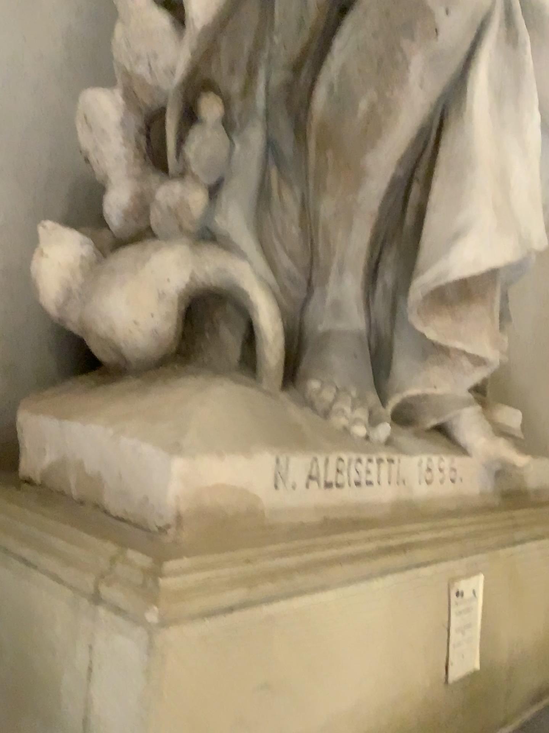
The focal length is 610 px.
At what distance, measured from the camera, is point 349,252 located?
55.5 inches

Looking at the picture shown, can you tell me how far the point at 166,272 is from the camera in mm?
1330

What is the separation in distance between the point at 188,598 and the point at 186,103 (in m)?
1.01

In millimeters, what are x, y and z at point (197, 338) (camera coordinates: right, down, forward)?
(-190, -64, 1485)

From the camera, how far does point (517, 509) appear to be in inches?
64.1

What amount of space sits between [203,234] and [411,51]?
0.57m

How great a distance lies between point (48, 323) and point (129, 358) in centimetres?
53

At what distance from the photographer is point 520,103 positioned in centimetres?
123

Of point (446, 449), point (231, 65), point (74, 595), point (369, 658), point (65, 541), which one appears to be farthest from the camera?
point (446, 449)

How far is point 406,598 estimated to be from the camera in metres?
1.18

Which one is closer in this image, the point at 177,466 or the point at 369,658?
the point at 177,466

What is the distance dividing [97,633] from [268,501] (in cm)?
34

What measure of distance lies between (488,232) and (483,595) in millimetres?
831

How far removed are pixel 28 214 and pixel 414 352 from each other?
1.12m

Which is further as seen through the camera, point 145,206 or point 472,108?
point 145,206

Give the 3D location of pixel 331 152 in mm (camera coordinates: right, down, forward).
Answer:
(116, -439, 1269)

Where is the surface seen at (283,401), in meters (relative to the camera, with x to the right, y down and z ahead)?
(0.02, 0.08, 1.33)

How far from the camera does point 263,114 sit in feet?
4.30

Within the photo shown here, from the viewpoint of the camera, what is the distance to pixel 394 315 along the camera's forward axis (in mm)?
1420

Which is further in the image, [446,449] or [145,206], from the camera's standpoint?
[446,449]

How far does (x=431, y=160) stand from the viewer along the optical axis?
1294mm

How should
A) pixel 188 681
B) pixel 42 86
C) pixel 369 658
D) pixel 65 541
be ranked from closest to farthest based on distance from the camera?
pixel 188 681 → pixel 65 541 → pixel 369 658 → pixel 42 86

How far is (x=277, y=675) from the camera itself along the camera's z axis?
3.01 feet
